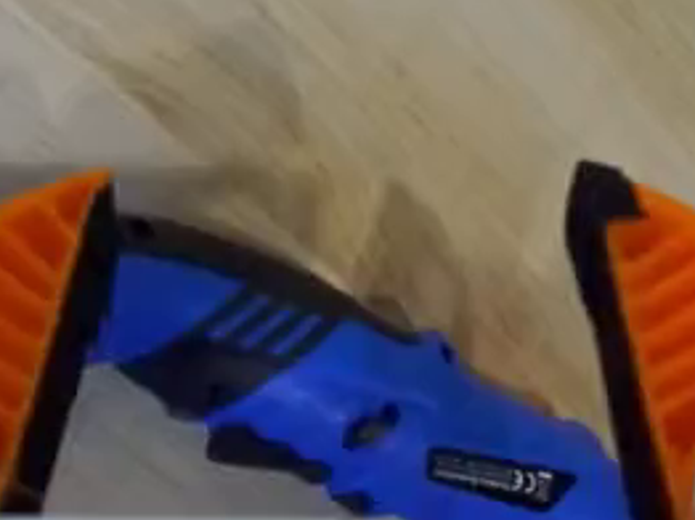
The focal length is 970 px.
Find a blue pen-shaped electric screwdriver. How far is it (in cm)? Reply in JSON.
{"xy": [338, 399], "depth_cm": 25.4}
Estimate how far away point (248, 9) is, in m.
0.290
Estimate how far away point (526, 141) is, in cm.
33.2
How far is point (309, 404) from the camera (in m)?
0.251
